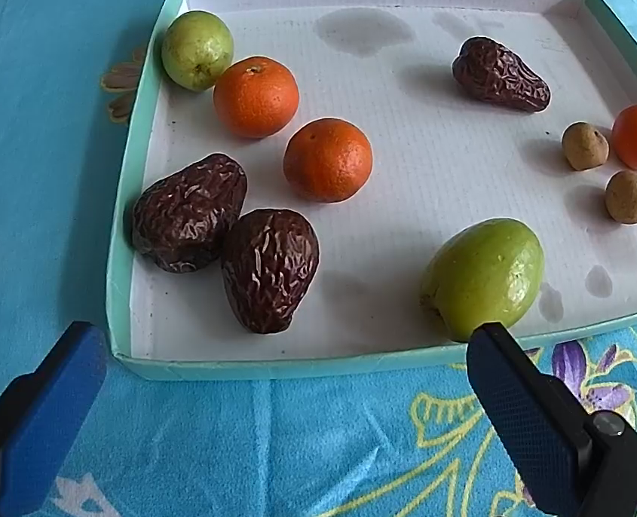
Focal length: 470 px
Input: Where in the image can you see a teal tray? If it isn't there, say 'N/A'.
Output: column 620, row 40
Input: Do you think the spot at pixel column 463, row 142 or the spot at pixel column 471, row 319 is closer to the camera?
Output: the spot at pixel column 471, row 319
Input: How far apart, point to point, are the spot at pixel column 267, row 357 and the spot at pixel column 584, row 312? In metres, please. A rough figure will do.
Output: 0.14 metres
